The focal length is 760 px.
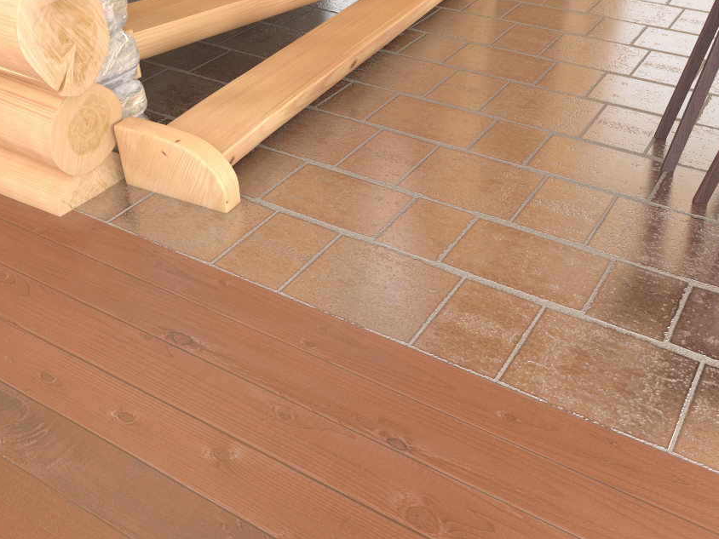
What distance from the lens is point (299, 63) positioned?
3687 mm

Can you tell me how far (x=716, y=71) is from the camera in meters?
2.99

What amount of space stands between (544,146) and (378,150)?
76cm

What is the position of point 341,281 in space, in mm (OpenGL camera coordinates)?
(-64, -42, -2659)

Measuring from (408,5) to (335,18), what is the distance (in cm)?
46

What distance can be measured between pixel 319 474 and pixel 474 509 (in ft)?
1.36

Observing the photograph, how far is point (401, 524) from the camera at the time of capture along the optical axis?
188 centimetres

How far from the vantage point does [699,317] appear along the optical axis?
8.19ft

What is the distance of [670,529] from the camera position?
6.11 feet

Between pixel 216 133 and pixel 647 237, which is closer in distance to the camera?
pixel 647 237

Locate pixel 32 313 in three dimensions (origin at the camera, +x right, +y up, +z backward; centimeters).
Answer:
(-109, -15, -253)

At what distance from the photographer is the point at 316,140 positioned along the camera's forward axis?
3485 mm

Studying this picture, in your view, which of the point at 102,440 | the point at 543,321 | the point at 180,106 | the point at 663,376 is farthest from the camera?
the point at 180,106

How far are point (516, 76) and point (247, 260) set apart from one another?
2.05m

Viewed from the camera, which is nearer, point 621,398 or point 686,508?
point 686,508

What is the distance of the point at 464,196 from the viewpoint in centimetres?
310

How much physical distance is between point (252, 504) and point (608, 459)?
0.96 m

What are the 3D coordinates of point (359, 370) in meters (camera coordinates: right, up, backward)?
(0.00, -0.31, -2.31)

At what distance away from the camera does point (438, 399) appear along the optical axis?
221 centimetres

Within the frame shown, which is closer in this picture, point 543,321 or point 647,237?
point 543,321

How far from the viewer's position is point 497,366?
7.61 ft

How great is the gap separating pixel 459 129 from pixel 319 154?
27.1 inches

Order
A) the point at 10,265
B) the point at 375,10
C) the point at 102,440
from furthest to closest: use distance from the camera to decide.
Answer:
the point at 375,10 → the point at 10,265 → the point at 102,440
